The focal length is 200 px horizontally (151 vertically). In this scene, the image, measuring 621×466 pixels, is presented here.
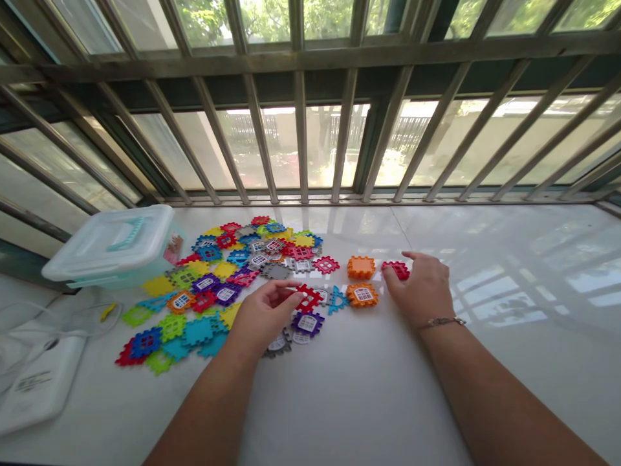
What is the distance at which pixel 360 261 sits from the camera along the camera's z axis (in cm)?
43.7

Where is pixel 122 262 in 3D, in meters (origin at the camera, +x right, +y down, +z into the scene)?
(-0.326, 0.068, 0.330)

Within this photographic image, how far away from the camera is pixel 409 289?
0.35 metres

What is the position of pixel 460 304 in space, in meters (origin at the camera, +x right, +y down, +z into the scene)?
(0.673, 0.421, 0.925)

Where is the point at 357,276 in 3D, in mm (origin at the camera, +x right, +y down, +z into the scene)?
(98, 120, 422)

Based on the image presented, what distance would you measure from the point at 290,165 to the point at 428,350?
4424 millimetres

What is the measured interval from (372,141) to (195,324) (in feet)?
2.26

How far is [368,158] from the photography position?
1.935ft

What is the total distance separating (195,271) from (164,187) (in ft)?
1.58

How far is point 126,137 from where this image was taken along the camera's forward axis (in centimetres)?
54.4

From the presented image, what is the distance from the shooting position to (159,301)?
1.305 ft

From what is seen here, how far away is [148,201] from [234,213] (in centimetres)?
32.5

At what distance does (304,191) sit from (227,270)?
0.37 meters

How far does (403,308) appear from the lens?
1.168 ft

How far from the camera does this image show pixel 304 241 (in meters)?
0.52

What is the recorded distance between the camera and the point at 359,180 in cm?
65.8

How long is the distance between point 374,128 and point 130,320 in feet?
2.58

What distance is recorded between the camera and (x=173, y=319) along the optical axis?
0.37 m
